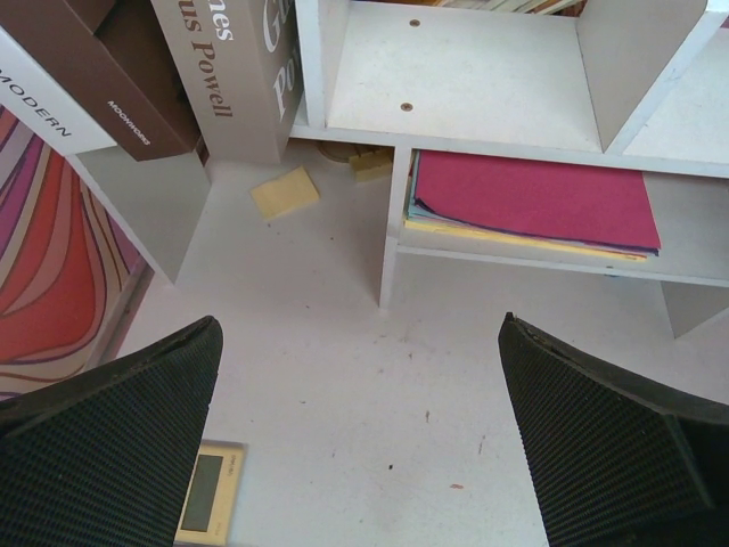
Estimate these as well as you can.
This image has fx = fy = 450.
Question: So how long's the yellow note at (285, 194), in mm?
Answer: 76 mm

